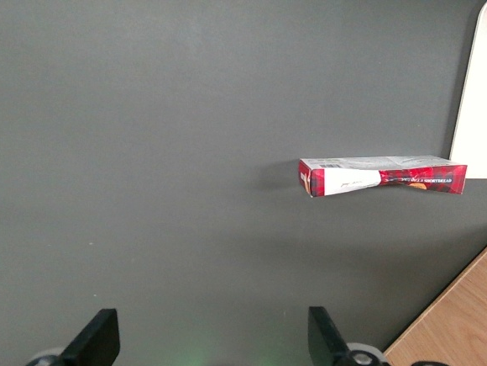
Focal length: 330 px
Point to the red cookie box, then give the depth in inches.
(382, 177), 16.9 inches

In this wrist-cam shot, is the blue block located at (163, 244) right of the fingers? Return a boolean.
No blue block in view

